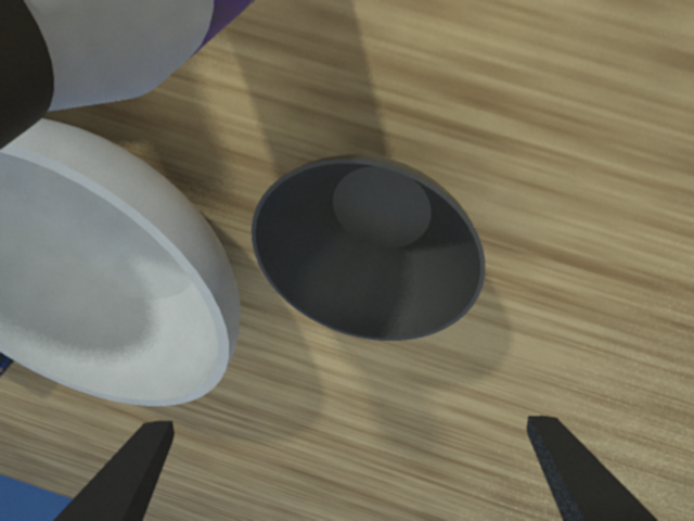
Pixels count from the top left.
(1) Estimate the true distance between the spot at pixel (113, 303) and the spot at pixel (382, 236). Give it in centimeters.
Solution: 16
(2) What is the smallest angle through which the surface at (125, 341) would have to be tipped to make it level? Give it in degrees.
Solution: 50
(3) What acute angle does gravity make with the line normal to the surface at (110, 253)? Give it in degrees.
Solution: 0
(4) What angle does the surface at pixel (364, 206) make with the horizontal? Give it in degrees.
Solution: 0
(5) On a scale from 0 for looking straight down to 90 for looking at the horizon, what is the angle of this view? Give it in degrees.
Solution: 44
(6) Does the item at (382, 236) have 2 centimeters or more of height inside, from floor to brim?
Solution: Yes
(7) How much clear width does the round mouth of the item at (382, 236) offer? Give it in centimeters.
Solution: 8
